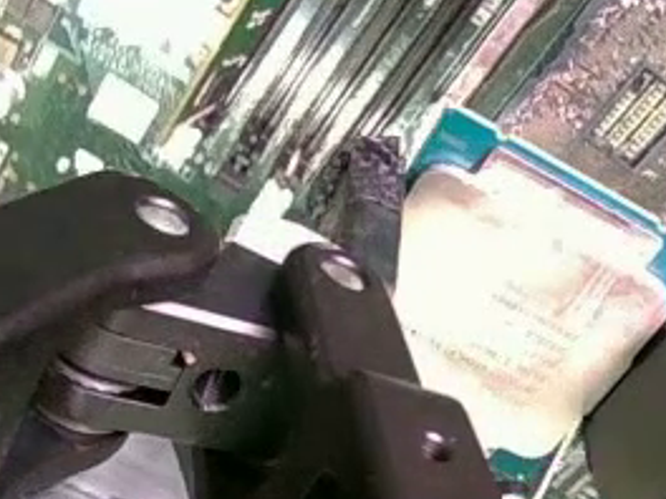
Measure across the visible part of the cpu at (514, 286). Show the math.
Physical size ≈ 4.1 cm
Edges: (408, 195), (617, 374)
Size in pixels = √((617 - 408)² + (374 - 195)²) = 275 px
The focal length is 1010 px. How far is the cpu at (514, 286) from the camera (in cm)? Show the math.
Distance = focal length × physical size / size in pixels = 1010 × 4.1 / 275 = 15.1 cm
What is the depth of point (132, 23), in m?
0.22
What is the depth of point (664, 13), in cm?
20.8
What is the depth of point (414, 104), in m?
0.22
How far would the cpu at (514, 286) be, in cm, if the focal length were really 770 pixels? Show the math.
Distance = focal length × physical size / size in pixels = 770 × 4.1 / 275 = 11.5 cm
